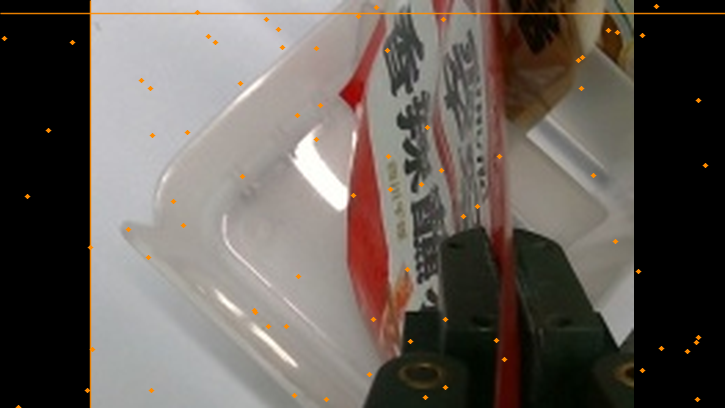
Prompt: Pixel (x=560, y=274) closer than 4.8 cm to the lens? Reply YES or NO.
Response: NO.

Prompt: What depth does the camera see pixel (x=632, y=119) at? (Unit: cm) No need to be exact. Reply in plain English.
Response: The camera's distance to pixel (x=632, y=119) comes out to 24 cm.

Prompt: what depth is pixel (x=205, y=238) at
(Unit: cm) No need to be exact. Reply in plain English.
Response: Pixel (x=205, y=238) is at a depth of 27 cm.

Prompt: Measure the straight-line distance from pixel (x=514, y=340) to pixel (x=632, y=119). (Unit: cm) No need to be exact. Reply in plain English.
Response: From pixel (x=514, y=340) to pixel (x=632, y=119) it is 20 cm.

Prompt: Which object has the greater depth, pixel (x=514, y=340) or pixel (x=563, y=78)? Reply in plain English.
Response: Of pixel (x=514, y=340) and pixel (x=563, y=78), the one farther from the camera is pixel (x=563, y=78).

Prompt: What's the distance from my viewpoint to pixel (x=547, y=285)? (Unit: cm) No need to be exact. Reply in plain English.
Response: The depth of pixel (x=547, y=285) is 9 cm.

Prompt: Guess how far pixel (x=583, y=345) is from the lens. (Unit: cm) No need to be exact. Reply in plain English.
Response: Pixel (x=583, y=345) lies at roughly 7 cm from the camera.

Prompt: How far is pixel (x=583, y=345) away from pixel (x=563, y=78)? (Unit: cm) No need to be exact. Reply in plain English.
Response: The Euclidean distance from pixel (x=583, y=345) to pixel (x=563, y=78) measures 14 cm.

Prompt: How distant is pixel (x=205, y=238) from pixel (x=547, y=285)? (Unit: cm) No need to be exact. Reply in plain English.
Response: Pixel (x=547, y=285) and pixel (x=205, y=238) sit about 21 cm from each other.

